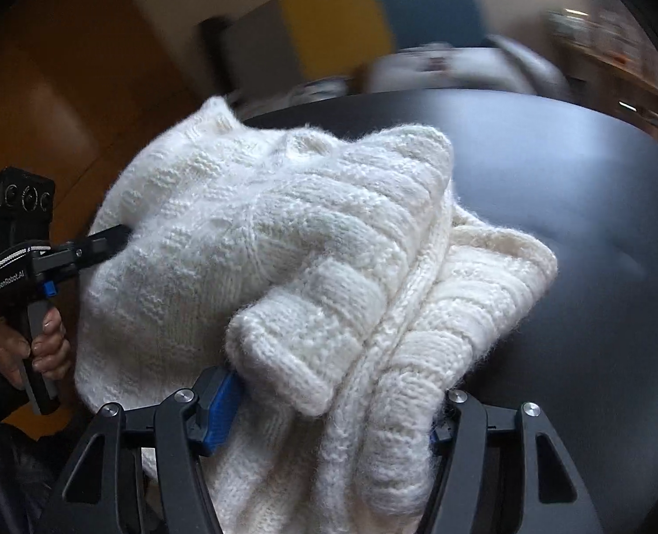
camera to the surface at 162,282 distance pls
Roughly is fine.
12 centimetres
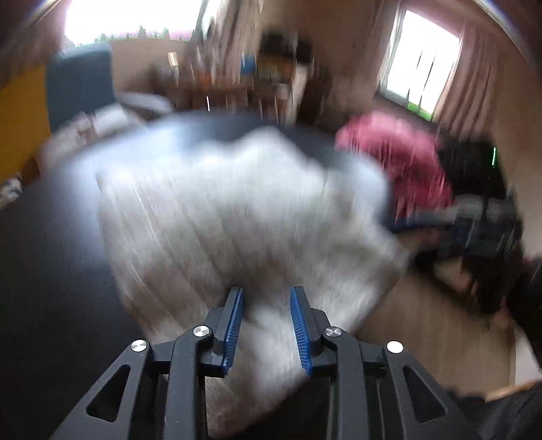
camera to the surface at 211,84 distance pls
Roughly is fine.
99 centimetres
